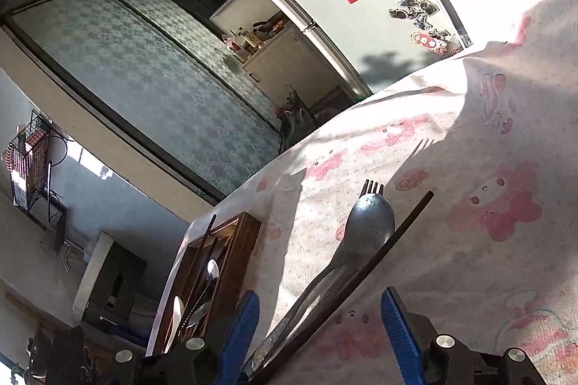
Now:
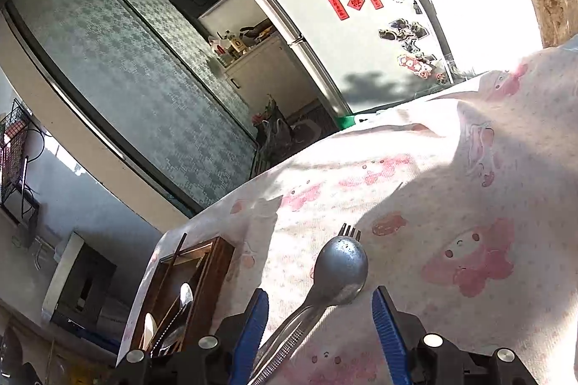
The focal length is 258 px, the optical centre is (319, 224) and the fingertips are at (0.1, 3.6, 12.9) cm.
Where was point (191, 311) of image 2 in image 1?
[217, 286]
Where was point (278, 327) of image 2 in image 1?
[303, 293]
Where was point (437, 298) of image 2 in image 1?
[465, 244]
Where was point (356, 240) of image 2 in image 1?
[381, 194]
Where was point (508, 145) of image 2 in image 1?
[519, 85]
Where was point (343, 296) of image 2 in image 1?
[370, 250]
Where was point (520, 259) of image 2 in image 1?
[547, 199]
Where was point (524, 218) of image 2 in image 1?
[547, 156]
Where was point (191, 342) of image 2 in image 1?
[215, 317]
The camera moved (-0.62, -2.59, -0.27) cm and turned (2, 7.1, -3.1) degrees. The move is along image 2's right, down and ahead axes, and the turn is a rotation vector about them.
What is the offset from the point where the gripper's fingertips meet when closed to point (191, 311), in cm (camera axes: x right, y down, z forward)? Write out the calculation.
In image 1: (217, 286)
Lens distortion: too large to triangulate
Estimated depth: about 23.8 cm
Right of the camera: about -13.5 cm
Down from the camera: about 9.1 cm
From the fingertips = (right, down, depth) - fingertips = (-13.5, 9.1, 23.8) - (0.1, 3.6, 12.9) = (-13.6, 5.5, 10.9) cm
Is that point where the fingertips would close? no
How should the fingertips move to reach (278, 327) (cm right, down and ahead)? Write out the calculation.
In image 1: (303, 293)
Lens distortion: too large to triangulate
Estimated depth: about 19.7 cm
Right of the camera: about -3.3 cm
Down from the camera: about 8.4 cm
From the fingertips = (right, down, depth) - fingertips = (-3.3, 8.4, 19.7) - (0.1, 3.6, 12.9) = (-3.4, 4.8, 6.8) cm
Is that point where the fingertips would close? no
